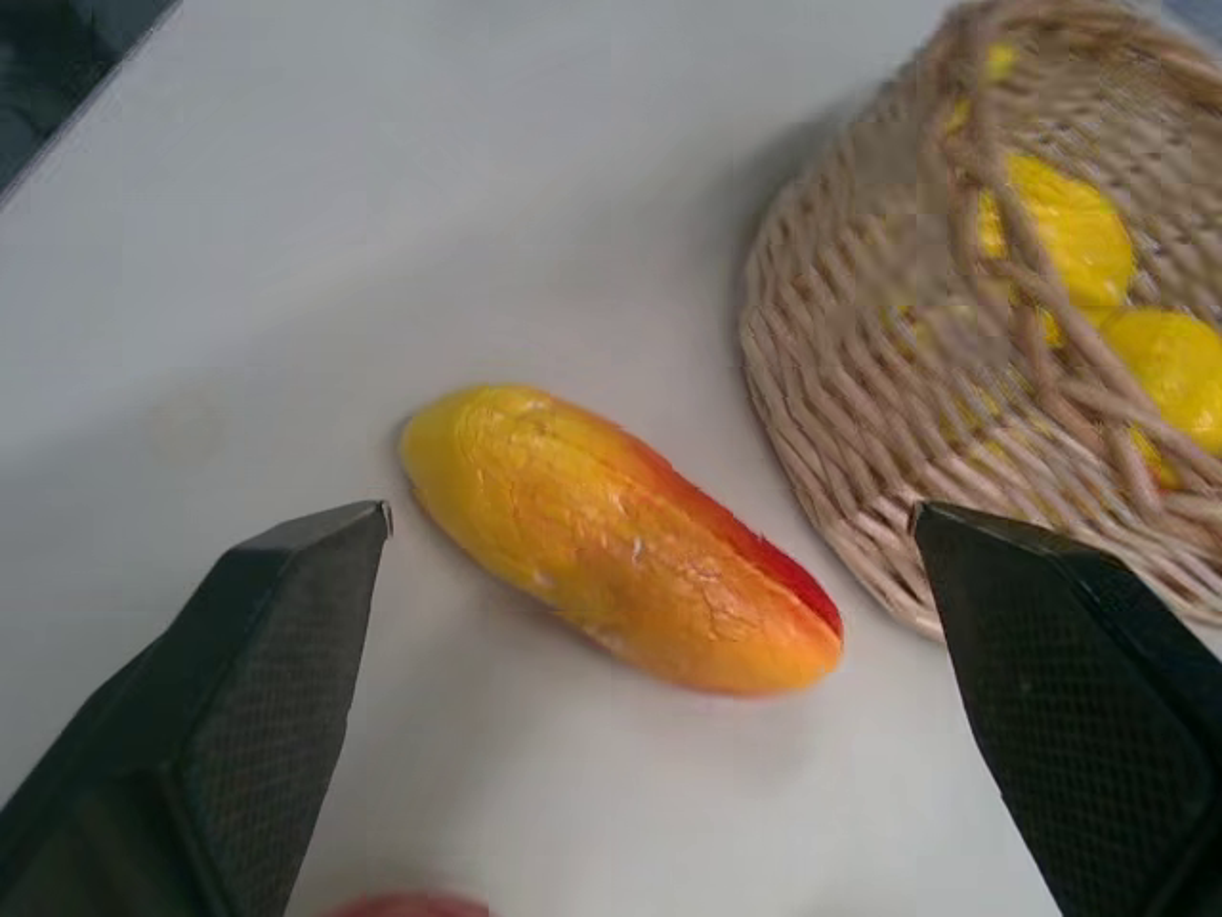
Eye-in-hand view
Question: will need to grip the plumper orange-yellow mango, how wide is it
[a] 40 mm [b] 81 mm [c] 162 mm [d] 20 mm
Answer: a

Question: How long would the plumper orange-yellow mango be if I held it up to a ruler?
[a] 179 mm [b] 38 mm [c] 107 mm [d] 64 mm
Answer: c

Question: What's the distance to the plumper orange-yellow mango from the camera position?
[a] 233 mm [b] 157 mm [c] 72 mm [d] 106 mm
Answer: b

